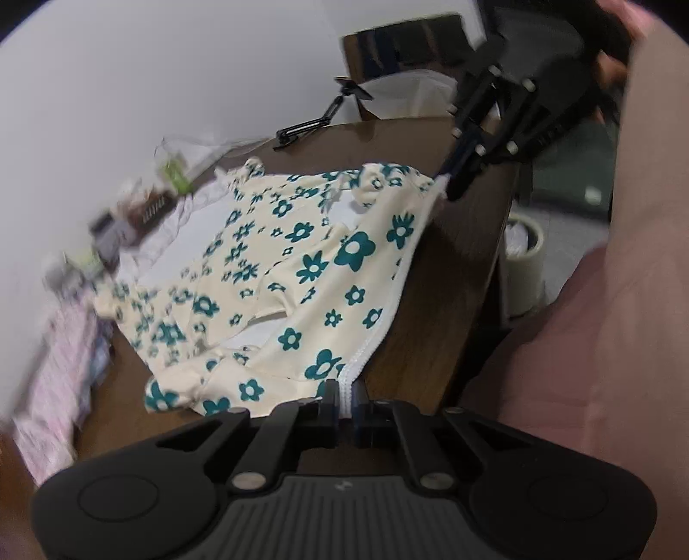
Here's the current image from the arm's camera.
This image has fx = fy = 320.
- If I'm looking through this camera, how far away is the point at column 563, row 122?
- 0.132 meters
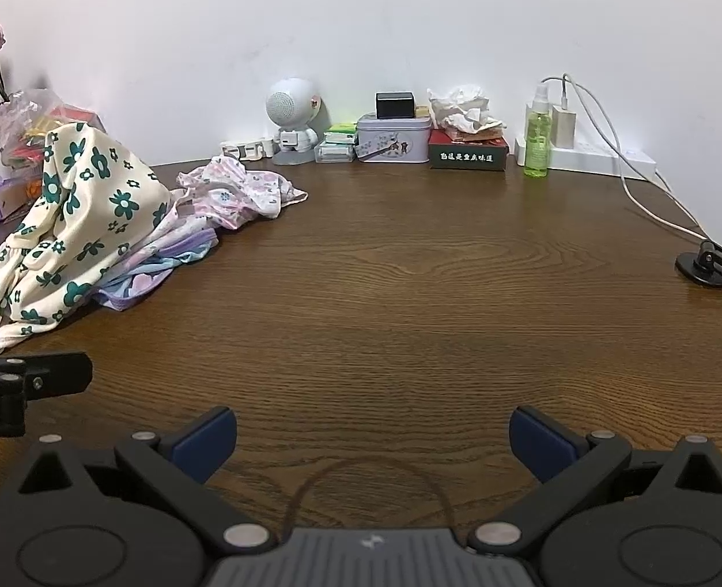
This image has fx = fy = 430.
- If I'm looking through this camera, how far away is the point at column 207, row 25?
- 0.592 meters
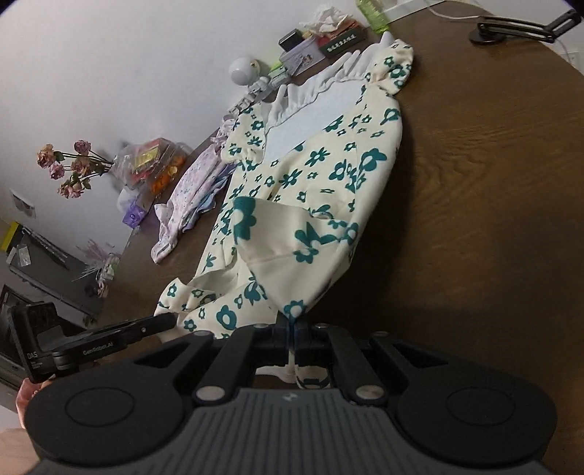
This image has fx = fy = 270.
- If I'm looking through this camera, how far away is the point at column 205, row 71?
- 0.641 meters
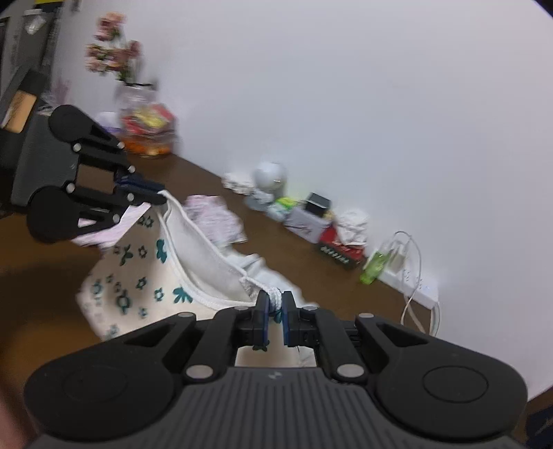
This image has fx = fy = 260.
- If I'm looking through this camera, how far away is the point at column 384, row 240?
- 0.605 meters
